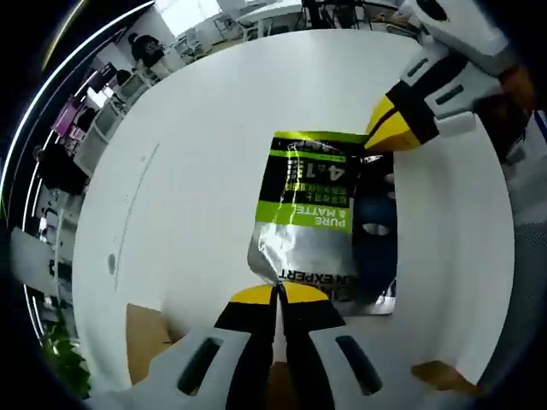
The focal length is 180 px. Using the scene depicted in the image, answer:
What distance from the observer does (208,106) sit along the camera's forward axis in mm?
264

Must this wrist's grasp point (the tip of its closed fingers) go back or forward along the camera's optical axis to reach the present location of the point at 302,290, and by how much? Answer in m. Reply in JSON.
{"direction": "back", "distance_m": 0.032}

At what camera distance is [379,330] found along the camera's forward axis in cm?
9.7

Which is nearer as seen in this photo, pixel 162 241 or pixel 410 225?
pixel 410 225

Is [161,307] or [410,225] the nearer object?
[410,225]

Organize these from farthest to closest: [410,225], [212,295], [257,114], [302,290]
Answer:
1. [257,114]
2. [212,295]
3. [410,225]
4. [302,290]

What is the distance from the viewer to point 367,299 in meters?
0.11

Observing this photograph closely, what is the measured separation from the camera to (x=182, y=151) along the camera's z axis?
0.769ft

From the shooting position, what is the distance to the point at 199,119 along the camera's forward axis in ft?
0.84

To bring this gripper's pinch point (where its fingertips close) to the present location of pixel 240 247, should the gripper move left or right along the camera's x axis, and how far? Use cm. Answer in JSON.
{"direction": "left", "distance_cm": 3.2}

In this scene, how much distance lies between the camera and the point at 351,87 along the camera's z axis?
7.53 inches

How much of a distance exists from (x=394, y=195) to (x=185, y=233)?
20.9 centimetres

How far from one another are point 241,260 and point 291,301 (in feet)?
0.26

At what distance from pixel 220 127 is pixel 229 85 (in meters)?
0.12

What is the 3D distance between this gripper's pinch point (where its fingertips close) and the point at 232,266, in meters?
0.05

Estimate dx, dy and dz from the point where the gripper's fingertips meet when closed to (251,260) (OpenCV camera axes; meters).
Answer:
(-0.021, -0.003, 0.021)

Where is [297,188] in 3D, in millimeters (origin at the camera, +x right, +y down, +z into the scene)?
(15, -13, 156)

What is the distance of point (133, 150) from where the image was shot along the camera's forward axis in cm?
32.0

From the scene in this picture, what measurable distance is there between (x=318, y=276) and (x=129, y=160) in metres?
0.46

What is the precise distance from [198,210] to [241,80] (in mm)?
249

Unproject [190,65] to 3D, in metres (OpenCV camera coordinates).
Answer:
(-0.342, -0.526, 0.474)

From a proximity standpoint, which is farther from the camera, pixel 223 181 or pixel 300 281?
pixel 223 181

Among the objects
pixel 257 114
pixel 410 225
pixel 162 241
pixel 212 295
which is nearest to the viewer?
pixel 410 225

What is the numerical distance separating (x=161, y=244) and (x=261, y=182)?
146mm

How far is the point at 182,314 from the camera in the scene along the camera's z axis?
5.66 inches

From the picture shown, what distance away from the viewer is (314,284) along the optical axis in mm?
123

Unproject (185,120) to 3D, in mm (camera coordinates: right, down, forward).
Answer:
(-171, -151, 272)
